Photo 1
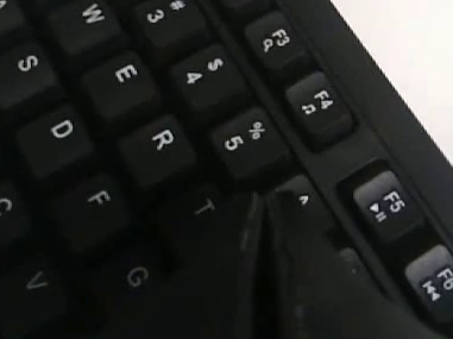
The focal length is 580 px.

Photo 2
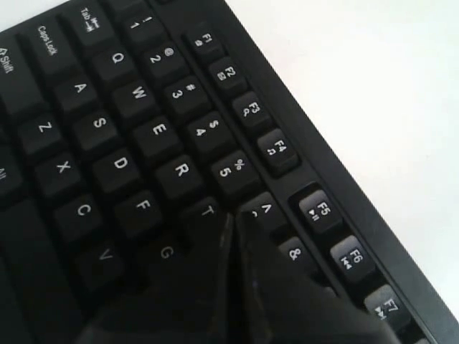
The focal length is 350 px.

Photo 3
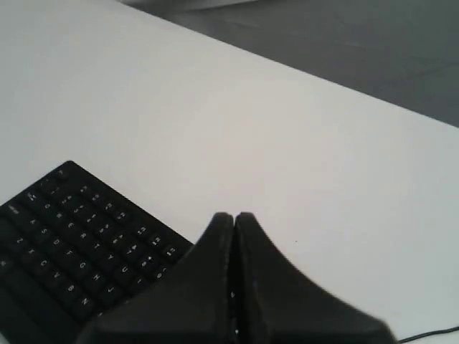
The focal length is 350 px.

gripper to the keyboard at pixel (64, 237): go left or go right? left
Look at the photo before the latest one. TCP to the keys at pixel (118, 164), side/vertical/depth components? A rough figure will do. left by 0.04 m; up by 0.02 m; forward by 0.03 m
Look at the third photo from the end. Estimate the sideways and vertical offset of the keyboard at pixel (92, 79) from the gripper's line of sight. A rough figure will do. left by 0.04 m; up by 0.03 m
